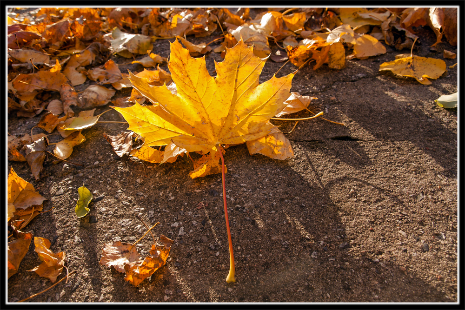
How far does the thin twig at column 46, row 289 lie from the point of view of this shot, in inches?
From the viewpoint of this photo, the thin twig at column 46, row 289 is 9.1 inches away.

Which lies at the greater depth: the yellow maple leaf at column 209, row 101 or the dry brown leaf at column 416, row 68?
Comparing how far the yellow maple leaf at column 209, row 101 and the dry brown leaf at column 416, row 68 are from the camera, the farther is the dry brown leaf.

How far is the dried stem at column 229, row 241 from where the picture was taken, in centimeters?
Measured from the camera, the dried stem at column 229, row 241 is 23.4 centimeters away.

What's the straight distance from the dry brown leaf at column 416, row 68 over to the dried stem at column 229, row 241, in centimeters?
distance from the dry brown leaf at column 416, row 68 to the dried stem at column 229, row 241 is roughly 29.8 centimeters

